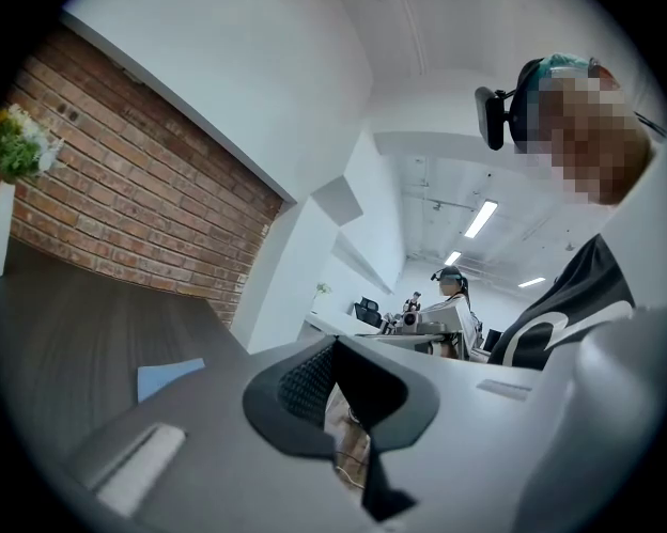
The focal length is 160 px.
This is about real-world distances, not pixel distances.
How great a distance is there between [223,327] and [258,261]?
401mm

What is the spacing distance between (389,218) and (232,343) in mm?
2365

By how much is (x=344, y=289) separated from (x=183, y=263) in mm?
1698

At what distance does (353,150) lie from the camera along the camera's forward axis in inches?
29.41

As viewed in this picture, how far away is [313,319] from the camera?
1.229m

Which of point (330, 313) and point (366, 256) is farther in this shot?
point (366, 256)

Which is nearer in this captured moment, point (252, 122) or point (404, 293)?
point (252, 122)

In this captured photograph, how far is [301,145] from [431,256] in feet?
16.232

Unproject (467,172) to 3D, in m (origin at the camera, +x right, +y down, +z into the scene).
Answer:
(1.885, -1.302, 1.655)

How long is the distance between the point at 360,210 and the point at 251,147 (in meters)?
0.714

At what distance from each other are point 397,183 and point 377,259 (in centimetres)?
124.0

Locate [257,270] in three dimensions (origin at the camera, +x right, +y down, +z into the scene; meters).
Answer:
(-0.404, 0.024, 0.805)

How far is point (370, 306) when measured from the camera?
7.298ft

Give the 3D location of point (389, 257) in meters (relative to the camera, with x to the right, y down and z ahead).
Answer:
(1.015, -0.152, 2.818)

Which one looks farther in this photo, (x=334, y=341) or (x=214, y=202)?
(x=214, y=202)

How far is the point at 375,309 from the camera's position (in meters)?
2.189

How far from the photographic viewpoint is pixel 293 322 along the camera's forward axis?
0.971m

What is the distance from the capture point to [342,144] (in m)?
0.789

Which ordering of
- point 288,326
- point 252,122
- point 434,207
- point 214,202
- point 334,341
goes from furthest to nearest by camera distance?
point 434,207 > point 288,326 > point 214,202 > point 252,122 > point 334,341

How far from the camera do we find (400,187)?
8.058 ft

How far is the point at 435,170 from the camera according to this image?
1.882m

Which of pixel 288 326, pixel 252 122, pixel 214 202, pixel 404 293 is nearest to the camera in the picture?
pixel 252 122

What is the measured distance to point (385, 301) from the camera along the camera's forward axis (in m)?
4.189
